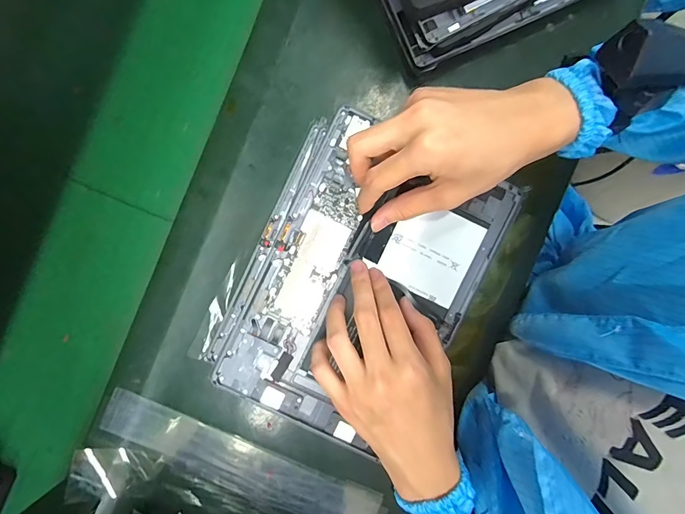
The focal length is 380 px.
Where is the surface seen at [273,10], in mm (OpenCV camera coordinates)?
(-77, -270, 420)

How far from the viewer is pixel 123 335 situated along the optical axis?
16.63 inches

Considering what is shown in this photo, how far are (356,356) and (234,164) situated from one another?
0.861ft

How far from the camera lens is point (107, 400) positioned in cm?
42.2

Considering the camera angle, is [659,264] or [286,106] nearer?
[659,264]

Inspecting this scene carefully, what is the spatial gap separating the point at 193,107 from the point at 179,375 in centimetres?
30.1

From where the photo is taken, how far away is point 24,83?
507 millimetres

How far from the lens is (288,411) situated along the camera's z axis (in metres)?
0.319

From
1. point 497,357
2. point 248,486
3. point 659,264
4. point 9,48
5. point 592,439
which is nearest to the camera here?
point 592,439

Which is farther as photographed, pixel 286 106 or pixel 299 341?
pixel 286 106

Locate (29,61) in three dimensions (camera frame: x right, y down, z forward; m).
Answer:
(-0.415, -0.259, 0.501)

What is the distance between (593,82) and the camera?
0.258 metres

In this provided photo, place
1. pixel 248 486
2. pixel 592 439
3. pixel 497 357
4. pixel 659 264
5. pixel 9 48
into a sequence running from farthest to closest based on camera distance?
pixel 9 48 > pixel 248 486 > pixel 497 357 > pixel 659 264 > pixel 592 439

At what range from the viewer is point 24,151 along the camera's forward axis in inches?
20.95

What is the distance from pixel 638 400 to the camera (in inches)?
9.72

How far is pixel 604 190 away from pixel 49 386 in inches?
49.29

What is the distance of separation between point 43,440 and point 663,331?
23.48 inches

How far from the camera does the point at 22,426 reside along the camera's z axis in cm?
42.9

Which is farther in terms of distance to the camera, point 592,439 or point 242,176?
point 242,176

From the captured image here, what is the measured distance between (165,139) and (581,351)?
448 millimetres

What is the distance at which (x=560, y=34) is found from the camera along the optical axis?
437 millimetres

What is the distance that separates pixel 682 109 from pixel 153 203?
1.555 ft

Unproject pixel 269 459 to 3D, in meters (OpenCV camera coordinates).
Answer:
(-0.084, 0.231, 0.437)
